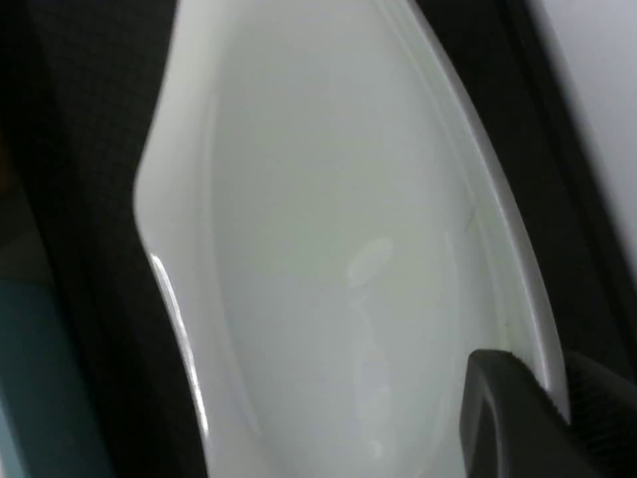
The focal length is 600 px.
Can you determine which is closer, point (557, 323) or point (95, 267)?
point (557, 323)

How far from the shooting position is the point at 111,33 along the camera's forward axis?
0.357m

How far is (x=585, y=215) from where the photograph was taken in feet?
0.821

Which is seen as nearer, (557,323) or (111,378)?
(557,323)

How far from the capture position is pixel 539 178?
0.842 feet

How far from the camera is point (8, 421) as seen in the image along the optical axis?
11.36 inches

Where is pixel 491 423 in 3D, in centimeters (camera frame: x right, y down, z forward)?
(2.8, 3.0, 10.0)

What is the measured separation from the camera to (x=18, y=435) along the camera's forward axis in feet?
0.957

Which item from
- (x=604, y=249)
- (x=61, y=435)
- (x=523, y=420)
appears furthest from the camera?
(x=61, y=435)

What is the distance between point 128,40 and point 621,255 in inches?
11.17

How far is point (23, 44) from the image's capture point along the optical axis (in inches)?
15.35

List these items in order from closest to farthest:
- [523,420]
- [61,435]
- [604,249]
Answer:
[523,420]
[604,249]
[61,435]

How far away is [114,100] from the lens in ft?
1.188

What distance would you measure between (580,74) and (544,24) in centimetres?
2.5

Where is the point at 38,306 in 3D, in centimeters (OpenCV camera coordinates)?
(-16.4, 4.0, 34.5)

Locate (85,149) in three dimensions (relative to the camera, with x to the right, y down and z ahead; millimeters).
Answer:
(-148, -57, 378)

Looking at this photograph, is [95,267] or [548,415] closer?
[548,415]

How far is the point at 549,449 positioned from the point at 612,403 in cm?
1.7

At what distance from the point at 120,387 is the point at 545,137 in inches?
11.20

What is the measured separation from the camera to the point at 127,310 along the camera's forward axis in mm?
373

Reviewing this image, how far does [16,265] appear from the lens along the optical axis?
0.351 meters

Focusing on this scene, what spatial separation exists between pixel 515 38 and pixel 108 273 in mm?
269
